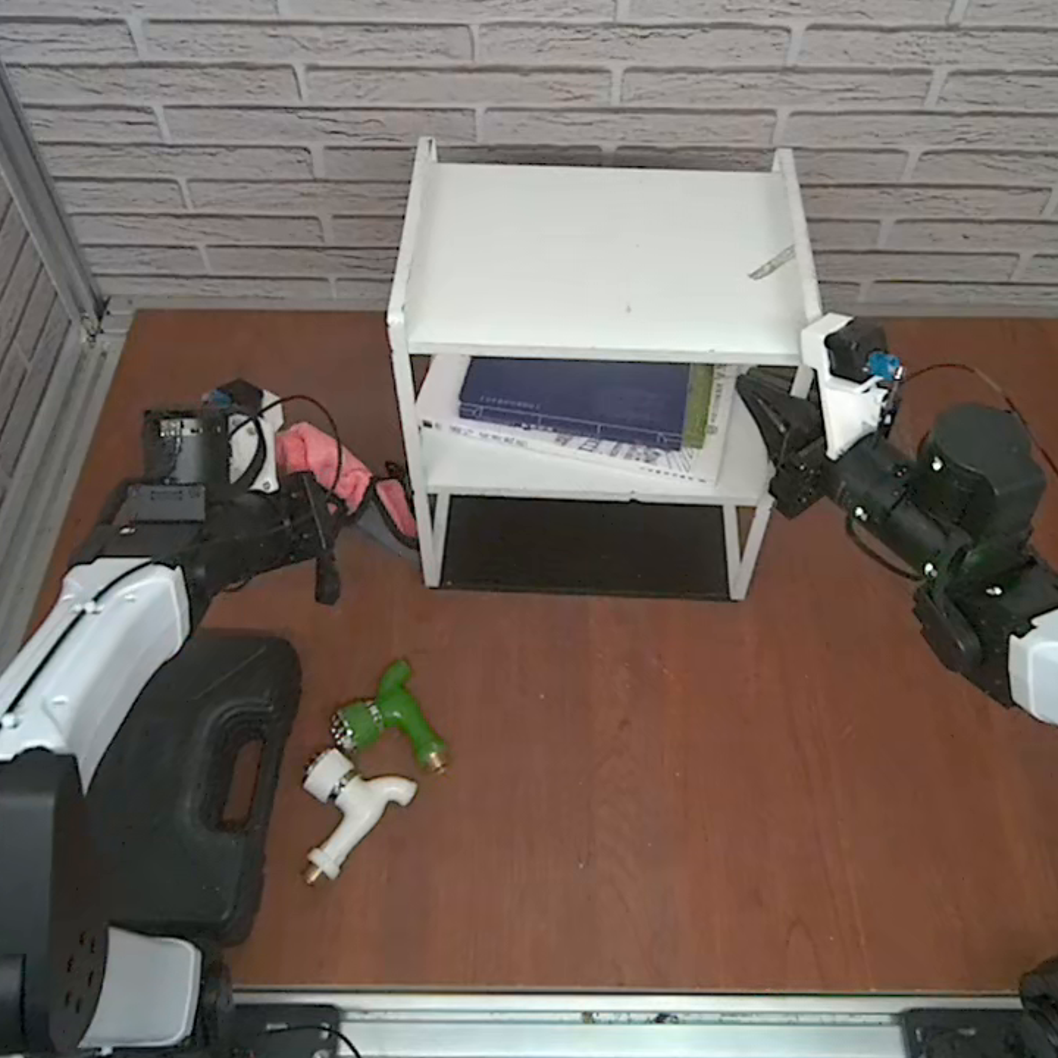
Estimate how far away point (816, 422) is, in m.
0.705
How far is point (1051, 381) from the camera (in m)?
1.186
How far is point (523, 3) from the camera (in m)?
0.978
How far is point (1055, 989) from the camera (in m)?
0.665
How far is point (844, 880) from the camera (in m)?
0.842
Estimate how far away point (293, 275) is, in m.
1.222
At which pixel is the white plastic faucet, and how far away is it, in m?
(357, 800), 0.860 m
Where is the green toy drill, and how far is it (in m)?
(357, 725), 0.883 m
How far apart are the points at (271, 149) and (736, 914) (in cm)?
83.9
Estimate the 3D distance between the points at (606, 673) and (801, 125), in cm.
57.9
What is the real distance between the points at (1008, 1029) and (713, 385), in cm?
52.3
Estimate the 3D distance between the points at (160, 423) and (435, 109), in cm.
50.2
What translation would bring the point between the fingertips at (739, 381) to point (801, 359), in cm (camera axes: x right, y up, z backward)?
2.2, 1.1, 10.1
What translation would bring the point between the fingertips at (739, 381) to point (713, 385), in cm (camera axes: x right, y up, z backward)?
-0.3, -0.1, -10.4
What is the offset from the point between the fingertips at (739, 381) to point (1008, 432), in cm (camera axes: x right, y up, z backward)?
13.0, -3.6, 16.4
